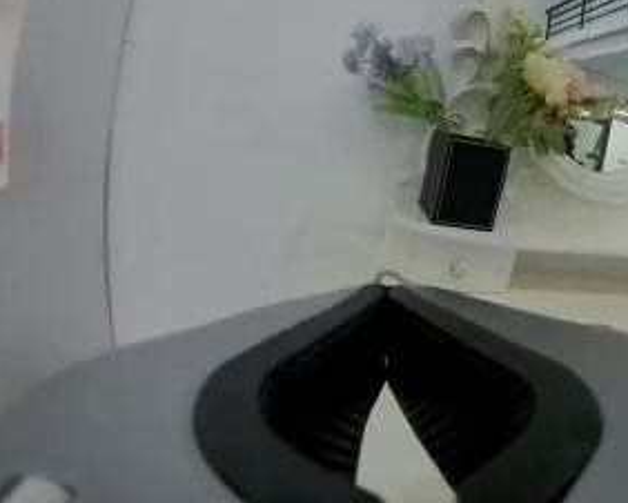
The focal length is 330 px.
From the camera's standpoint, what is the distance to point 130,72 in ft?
2.108

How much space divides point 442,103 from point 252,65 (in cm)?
36.8

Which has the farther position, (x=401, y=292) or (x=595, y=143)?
(x=595, y=143)

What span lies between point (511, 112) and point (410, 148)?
7.66 inches

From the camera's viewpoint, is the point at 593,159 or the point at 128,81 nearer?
the point at 593,159

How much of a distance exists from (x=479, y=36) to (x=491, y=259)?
0.347 m

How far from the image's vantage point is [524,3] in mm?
387

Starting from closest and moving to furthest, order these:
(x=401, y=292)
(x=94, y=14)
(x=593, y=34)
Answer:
(x=401, y=292) → (x=593, y=34) → (x=94, y=14)

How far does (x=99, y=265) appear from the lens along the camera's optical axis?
85.1 cm

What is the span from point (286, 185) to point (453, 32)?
41.5 cm

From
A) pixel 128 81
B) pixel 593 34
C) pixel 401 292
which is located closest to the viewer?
pixel 401 292

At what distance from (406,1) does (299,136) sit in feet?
1.041

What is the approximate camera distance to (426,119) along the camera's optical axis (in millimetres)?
429

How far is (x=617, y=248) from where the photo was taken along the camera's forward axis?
403 mm

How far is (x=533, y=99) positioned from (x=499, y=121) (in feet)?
0.196

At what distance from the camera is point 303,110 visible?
574mm

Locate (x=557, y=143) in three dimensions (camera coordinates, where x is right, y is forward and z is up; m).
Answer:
(0.348, 0.384, 0.134)

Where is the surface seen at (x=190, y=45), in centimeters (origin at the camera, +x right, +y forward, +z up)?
(-26.9, 58.4, 38.8)

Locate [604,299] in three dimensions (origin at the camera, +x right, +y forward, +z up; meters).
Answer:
(0.453, 0.444, -0.116)

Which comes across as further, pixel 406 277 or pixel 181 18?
pixel 181 18

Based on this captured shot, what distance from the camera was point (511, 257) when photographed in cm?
43.2

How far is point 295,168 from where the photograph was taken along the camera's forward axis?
0.622 metres

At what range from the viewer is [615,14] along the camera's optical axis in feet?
1.179
